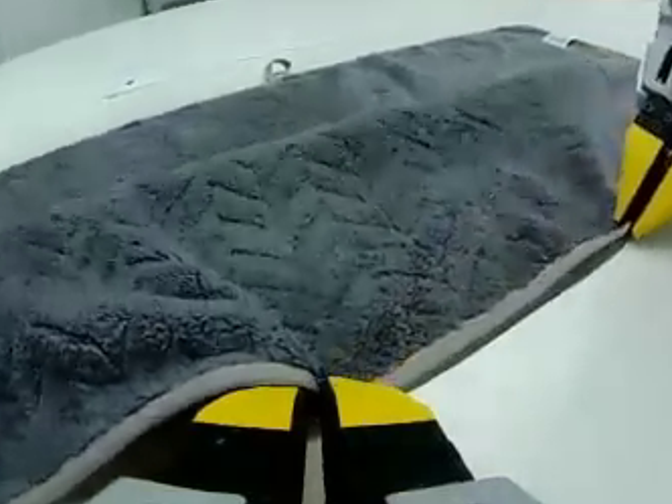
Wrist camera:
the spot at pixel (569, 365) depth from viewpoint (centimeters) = 12.7
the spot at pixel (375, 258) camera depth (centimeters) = 17.1
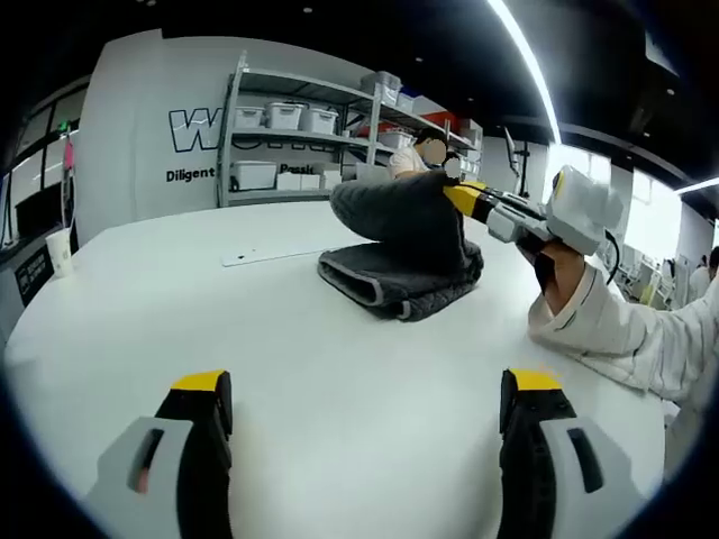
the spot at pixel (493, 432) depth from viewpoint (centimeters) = 10.6
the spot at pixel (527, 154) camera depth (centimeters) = 157.1
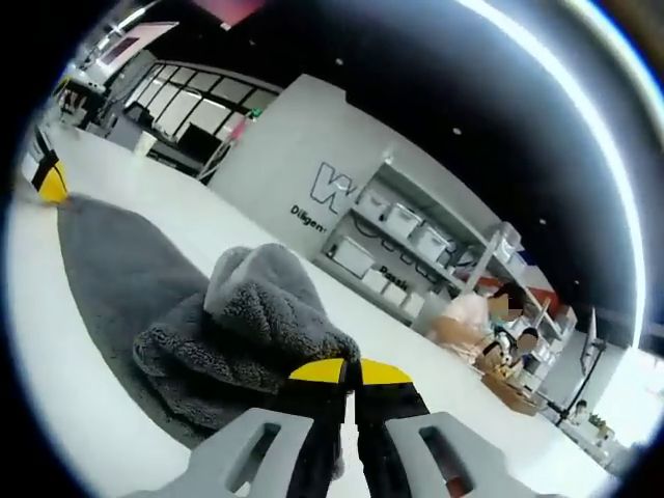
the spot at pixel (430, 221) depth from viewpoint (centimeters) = 266.4
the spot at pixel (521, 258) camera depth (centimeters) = 221.8
